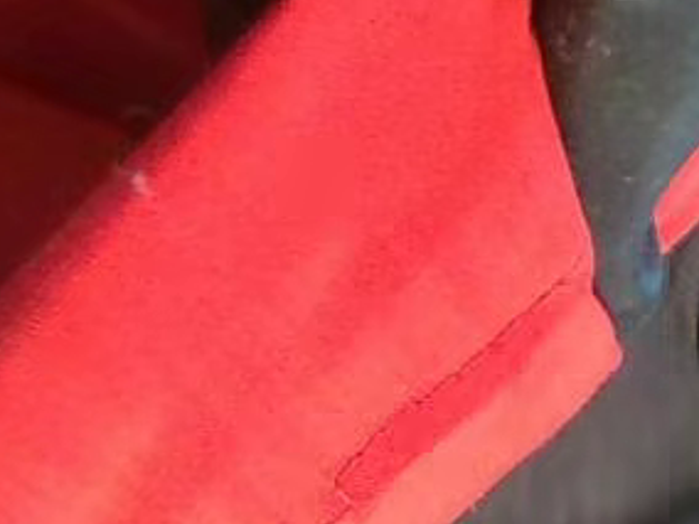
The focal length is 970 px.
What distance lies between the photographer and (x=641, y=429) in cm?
73.5

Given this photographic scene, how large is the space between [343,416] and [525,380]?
14mm

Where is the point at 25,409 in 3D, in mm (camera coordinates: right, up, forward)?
(-19, -9, 57)

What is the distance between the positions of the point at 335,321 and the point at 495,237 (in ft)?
0.038

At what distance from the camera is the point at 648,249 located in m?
0.070

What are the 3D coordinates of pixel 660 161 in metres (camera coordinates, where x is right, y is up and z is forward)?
(0.020, 0.006, 0.063)

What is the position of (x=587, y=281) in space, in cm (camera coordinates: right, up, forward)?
(1.7, -0.1, 6.8)

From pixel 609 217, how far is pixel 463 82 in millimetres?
15

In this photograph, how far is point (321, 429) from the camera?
6.4 centimetres

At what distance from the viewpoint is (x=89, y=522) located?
6.1 cm

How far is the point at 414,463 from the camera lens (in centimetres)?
6.9

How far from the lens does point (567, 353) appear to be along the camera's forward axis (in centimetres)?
7.0

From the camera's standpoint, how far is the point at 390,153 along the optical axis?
58mm

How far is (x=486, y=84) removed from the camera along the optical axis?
0.059m

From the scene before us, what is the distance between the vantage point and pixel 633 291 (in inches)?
2.88
